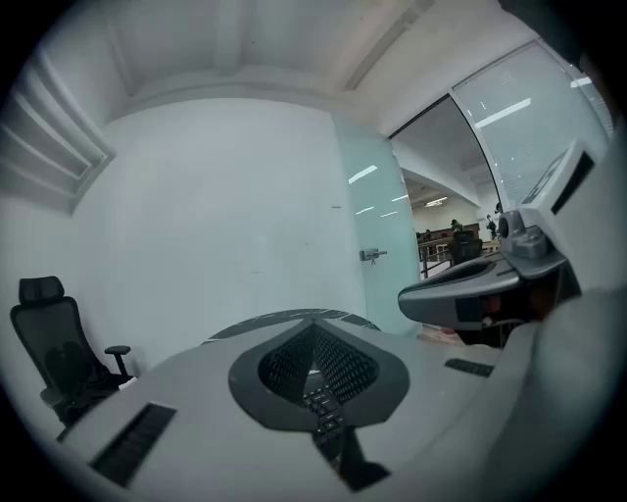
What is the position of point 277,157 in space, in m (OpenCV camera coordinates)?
(-0.269, -0.701, 1.023)

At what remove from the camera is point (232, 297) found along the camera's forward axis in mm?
825

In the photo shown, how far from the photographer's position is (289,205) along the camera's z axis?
102.1 cm

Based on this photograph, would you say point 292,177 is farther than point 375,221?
No

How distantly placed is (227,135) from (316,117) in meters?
0.896

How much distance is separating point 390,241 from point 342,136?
116.5cm

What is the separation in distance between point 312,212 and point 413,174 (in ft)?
7.271

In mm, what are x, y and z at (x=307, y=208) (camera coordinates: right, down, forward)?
(-42, -295, 1067)

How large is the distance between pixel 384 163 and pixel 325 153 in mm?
766

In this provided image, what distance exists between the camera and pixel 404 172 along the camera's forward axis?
201.0 centimetres

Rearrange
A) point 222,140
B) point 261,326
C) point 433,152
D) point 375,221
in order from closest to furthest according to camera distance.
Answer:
point 261,326 < point 222,140 < point 375,221 < point 433,152

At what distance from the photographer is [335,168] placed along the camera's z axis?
1.205 m

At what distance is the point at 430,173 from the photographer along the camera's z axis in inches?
89.59

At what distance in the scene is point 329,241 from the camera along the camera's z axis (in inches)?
43.56

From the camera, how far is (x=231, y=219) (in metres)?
0.869

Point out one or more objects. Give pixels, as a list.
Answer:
- keyboard [324,409]

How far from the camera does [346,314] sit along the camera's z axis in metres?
0.753

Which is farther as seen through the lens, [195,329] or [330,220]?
[330,220]
